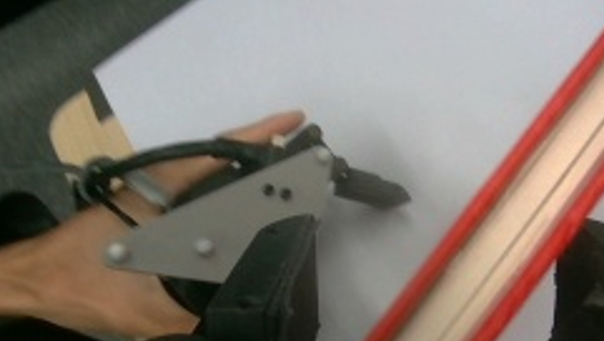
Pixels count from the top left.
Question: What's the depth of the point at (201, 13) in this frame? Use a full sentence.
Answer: From where the picture was taken, the point at (201, 13) is about 44 centimeters away.

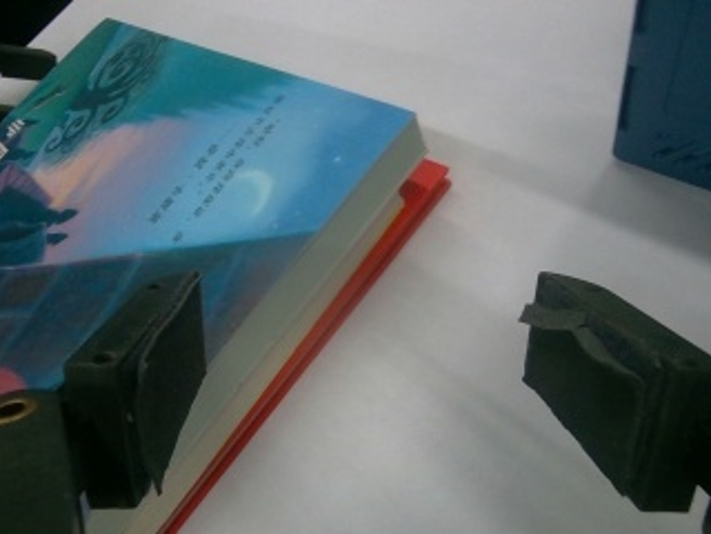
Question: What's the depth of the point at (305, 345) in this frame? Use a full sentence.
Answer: From where the picture was taken, the point at (305, 345) is about 17 centimeters away.

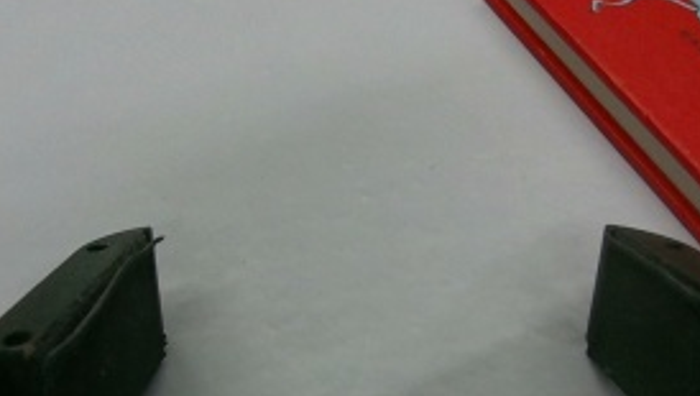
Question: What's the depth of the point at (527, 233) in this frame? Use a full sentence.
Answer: From where the picture was taken, the point at (527, 233) is about 11 centimeters away.

